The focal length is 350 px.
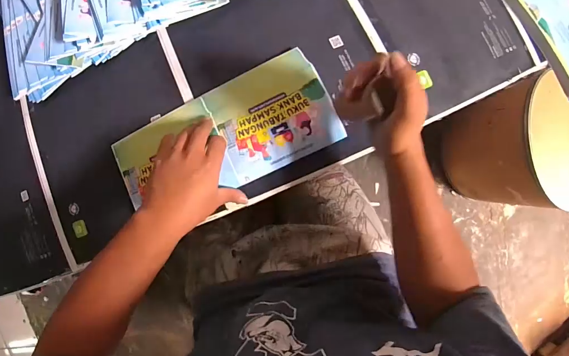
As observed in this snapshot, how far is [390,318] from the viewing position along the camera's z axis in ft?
1.115

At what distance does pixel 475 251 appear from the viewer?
1.216 m

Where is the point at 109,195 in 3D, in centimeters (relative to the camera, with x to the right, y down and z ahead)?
(-26.0, 2.9, 47.0)

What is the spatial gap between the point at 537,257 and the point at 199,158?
157.9 centimetres

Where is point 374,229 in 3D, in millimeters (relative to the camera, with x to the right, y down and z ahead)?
(136, 77, 504)

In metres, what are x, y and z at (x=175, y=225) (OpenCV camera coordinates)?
(-0.117, 0.052, 0.359)

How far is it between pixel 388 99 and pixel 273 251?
11.29 inches

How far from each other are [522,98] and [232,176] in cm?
73.7

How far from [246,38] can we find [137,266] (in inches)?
13.45

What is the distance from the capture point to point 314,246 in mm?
487

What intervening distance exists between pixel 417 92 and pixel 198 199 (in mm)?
258

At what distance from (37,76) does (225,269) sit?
42.6cm

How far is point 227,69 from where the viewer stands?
46.9 centimetres

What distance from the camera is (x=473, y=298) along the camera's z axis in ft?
1.014

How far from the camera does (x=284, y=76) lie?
0.447m

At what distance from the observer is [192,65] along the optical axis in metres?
0.469

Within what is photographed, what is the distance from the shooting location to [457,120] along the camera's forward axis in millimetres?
965

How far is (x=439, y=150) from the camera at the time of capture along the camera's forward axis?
1.129m
